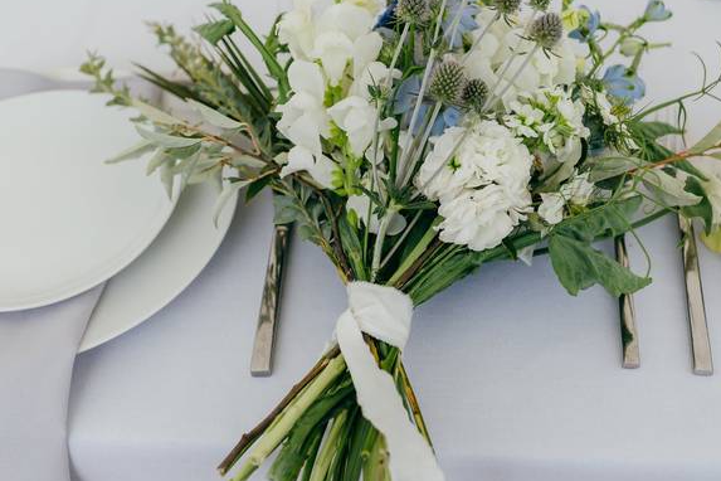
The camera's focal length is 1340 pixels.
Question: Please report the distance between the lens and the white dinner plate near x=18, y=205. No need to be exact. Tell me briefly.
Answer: I'd say 0.94 m.

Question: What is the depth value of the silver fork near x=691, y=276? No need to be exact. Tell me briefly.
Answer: It's about 0.92 m away.

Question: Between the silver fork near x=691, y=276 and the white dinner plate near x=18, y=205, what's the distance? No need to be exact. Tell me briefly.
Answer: Best guess: 0.47 m.

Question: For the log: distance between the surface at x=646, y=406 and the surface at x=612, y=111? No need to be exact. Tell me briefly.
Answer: Roughly 0.19 m in a straight line.

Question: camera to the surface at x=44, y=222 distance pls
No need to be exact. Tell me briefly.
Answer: Roughly 0.93 m.

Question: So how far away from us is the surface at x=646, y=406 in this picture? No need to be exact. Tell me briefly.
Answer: About 0.86 m from the camera.

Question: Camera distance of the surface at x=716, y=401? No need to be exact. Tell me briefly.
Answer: It's roughly 0.87 m from the lens.

